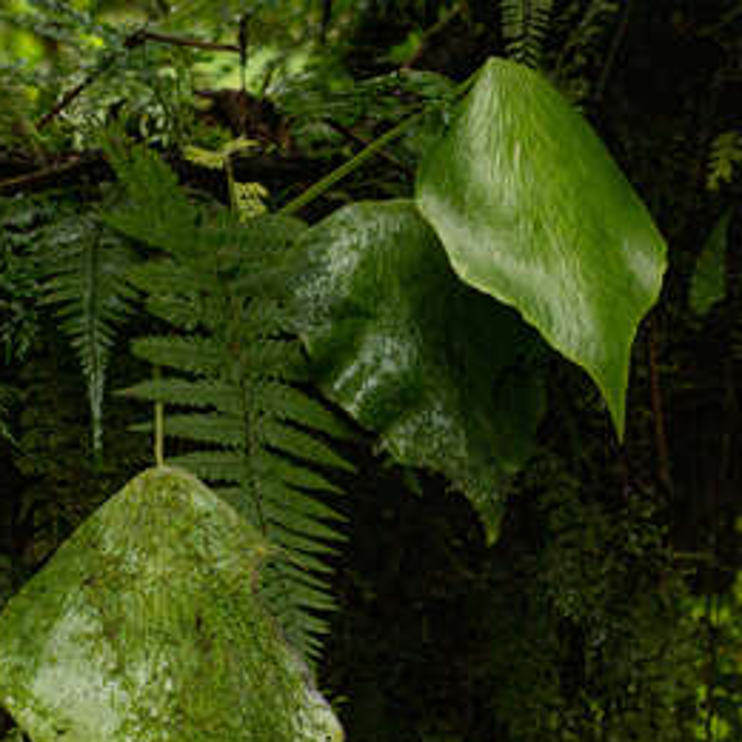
Ranking the small green leaf @ (166, 680) and the fern leaflet @ (238, 380) by distance from the camera, which comes out farther? Answer: The fern leaflet.
Report the depth value at the spot at pixel (503, 218). Answer: 778 mm.
what depth is the spot at pixel (657, 89) at Answer: 1101 mm.
Quick one: depth of the spot at pixel (369, 503)? Answer: 1091 mm.
